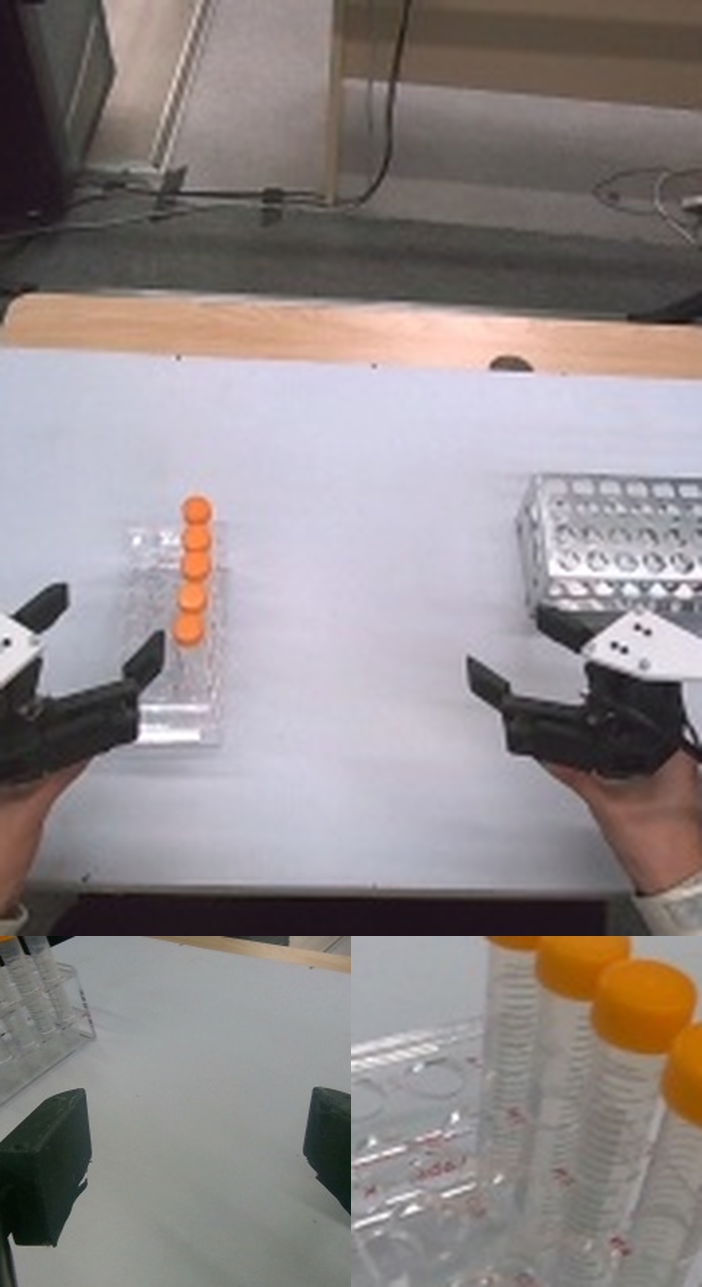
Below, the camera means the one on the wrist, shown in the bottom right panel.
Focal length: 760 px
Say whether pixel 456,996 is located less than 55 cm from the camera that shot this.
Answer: yes
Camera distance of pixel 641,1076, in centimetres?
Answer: About 15.8 cm.
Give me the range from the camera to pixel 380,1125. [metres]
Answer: That's 0.286 m.
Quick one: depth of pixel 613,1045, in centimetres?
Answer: 15.6 cm.
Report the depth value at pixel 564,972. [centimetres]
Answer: Pixel 564,972 sits about 16.5 cm away.
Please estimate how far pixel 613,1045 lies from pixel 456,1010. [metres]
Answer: Somewhere around 0.212 m.
